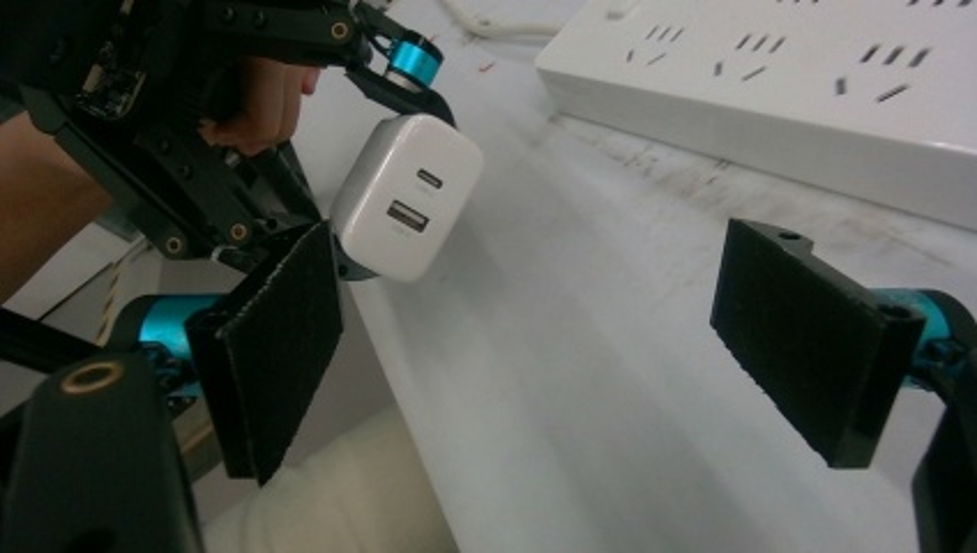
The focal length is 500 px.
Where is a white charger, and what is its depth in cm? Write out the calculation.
Position in the image: (415, 171)
Endpoints: (363, 266), (444, 124)
Apparent span = sqrt((444 - 363)^2 + (266 - 124)^2) = 163 px
Real span ≈ 4.7 cm
Depth = focal length * real span / apparent span = 500 * 4.7 / 163 = 14.4 cm
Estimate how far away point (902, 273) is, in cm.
14.2
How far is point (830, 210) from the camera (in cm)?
16.3
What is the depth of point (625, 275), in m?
0.189
